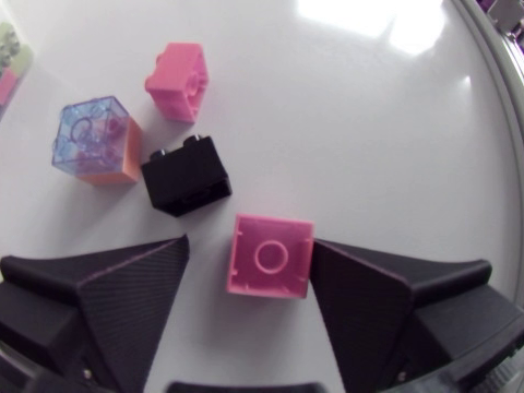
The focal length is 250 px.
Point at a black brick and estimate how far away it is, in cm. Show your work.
Position in the image: (188, 174)
Endpoints: (149, 191), (220, 161)
Apparent span = sqrt((220 - 149)^2 + (191 - 161)^2) = 77 px
Physical span: about 3.0 cm
Distance = focal length * physical span / apparent span = 250 * 3.0 / 77 = 9.7 cm
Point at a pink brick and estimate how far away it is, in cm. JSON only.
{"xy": [272, 253], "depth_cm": 9.4}
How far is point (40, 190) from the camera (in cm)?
12.3
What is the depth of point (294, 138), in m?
0.130
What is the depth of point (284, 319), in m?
0.106
